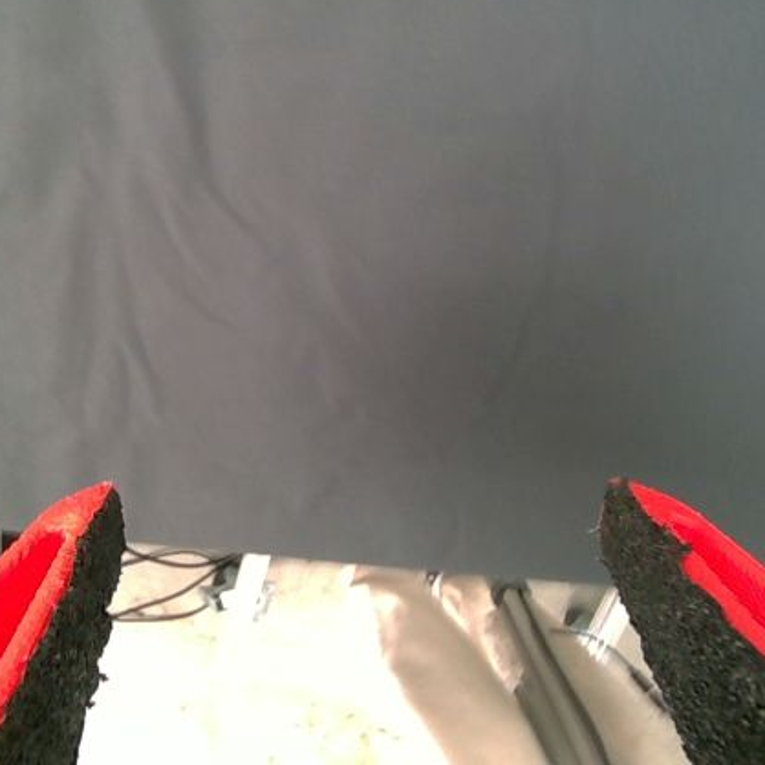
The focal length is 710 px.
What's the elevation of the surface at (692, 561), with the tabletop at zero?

Approx. 17.9 centimeters

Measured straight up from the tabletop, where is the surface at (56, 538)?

Approx. 17.2 centimeters

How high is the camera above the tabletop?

Approx. 24.2 centimeters

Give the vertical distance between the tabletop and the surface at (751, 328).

Approx. 0.0 centimeters

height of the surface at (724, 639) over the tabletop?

Approx. 18.7 centimeters

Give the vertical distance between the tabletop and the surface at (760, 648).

Approx. 19.1 centimeters

